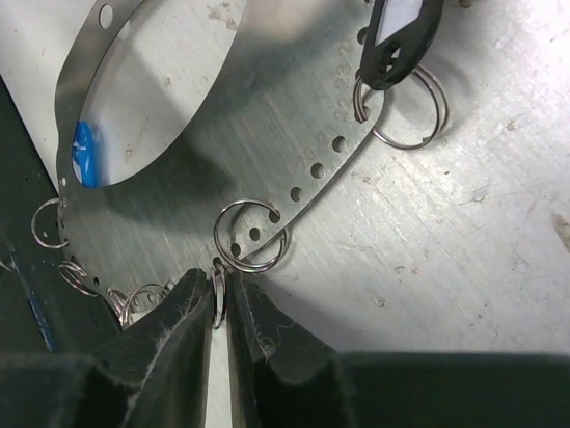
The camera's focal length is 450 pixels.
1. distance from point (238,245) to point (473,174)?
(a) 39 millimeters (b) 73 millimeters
b
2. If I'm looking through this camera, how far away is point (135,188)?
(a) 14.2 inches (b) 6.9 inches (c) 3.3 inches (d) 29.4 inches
b
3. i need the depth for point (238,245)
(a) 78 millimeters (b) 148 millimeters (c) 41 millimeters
b
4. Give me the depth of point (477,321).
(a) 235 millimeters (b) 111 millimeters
b
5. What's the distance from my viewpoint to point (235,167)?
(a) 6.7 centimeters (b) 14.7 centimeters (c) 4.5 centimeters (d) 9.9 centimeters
b
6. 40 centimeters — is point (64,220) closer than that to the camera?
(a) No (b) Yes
b
